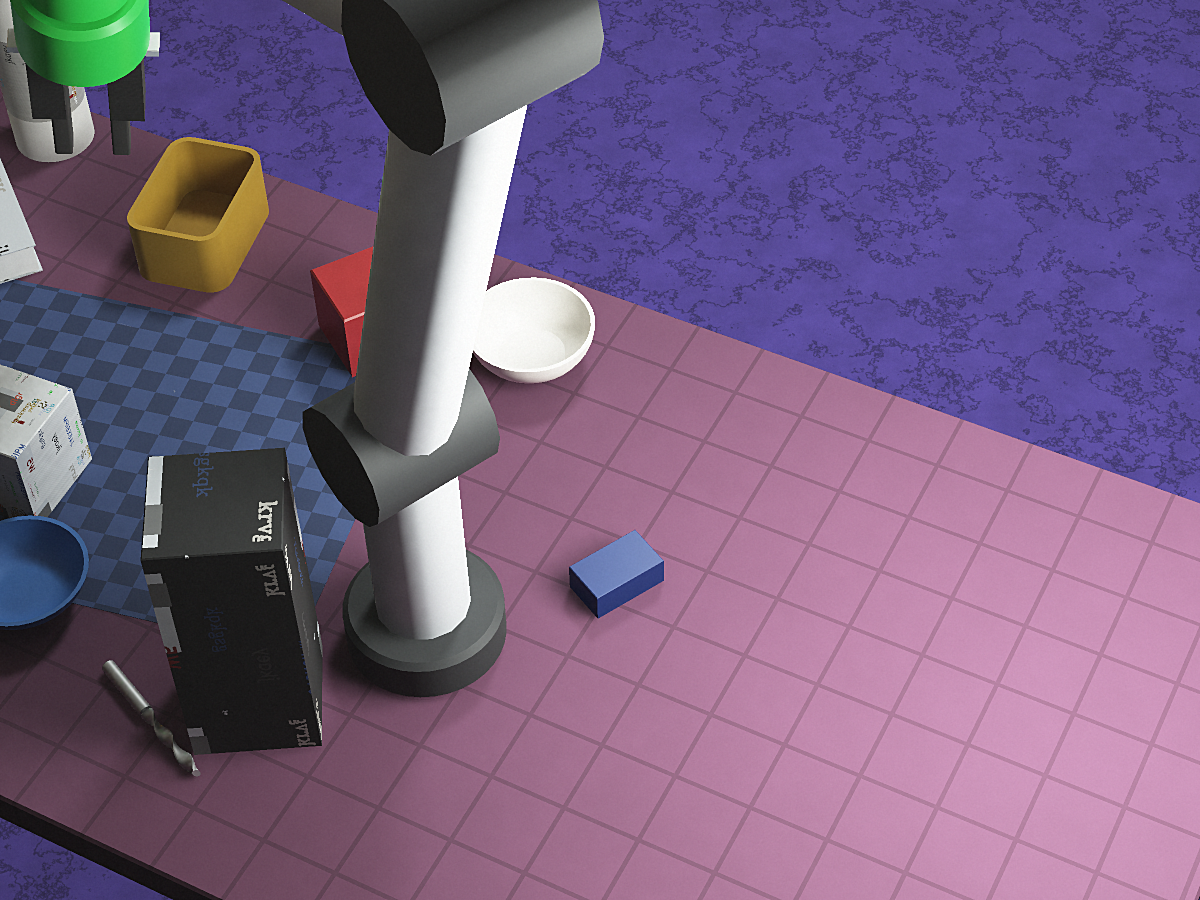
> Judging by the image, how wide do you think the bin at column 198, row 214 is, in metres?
Somewhere near 0.09 meters.
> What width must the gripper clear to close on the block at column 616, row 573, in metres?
roughly 0.04 meters
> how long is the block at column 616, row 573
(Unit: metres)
0.06 meters or so.
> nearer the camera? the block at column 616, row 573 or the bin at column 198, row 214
The block, by the look of it.
